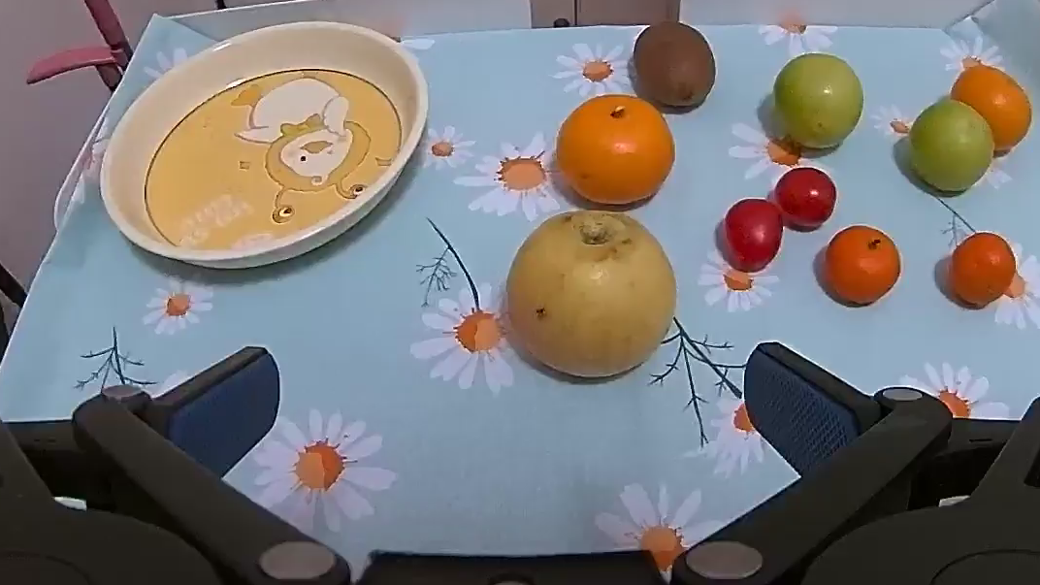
Width-wise, the large round yellow pear-like fruit comes in at 71 millimetres.
In the depth comparison of the cream oval ceramic dish and the large round yellow pear-like fruit, the closer one is the large round yellow pear-like fruit.
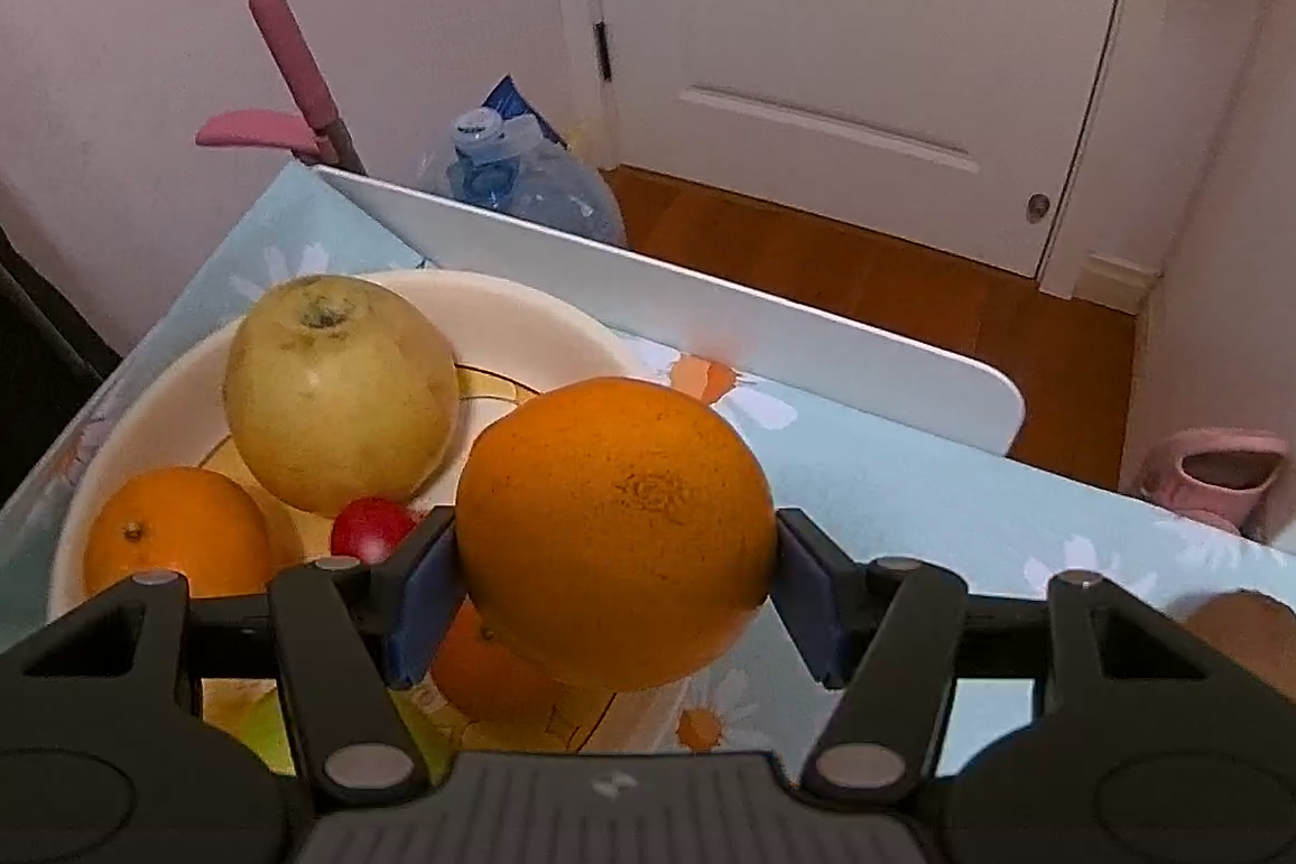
Width-wise, the orange located at [614, 519] comes in at 49 millimetres.
In the depth comparison of the apple located at [341, 382] and the orange located at [614, 519], the closer one is the orange.
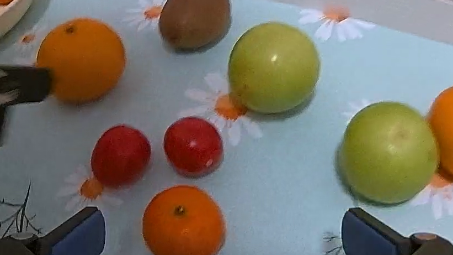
Width-wise, the green apple located at [274, 60] comes in at 54 millimetres.
In the depth comparison of the kiwi and the tangerine located at [182, 223], the closer one is the tangerine.
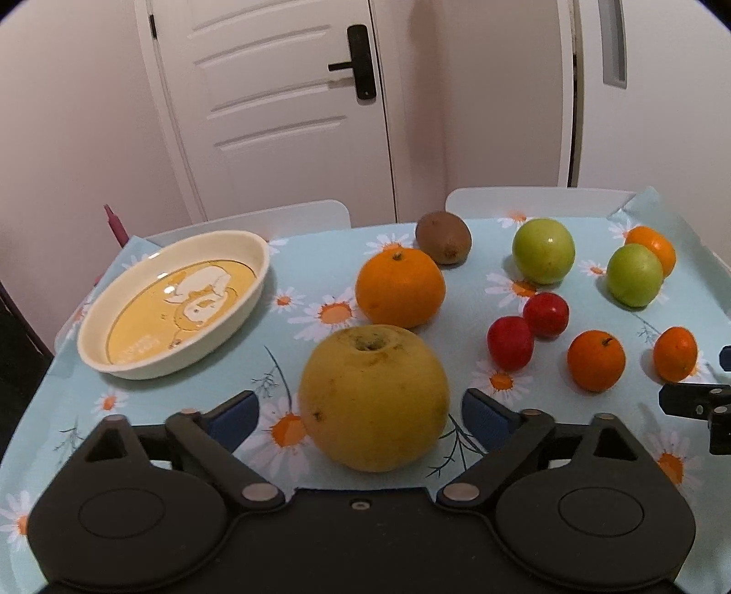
In the depth comparison of the large round yellow pear-like fruit and the cream oval ceramic dish, the closer one is the large round yellow pear-like fruit.
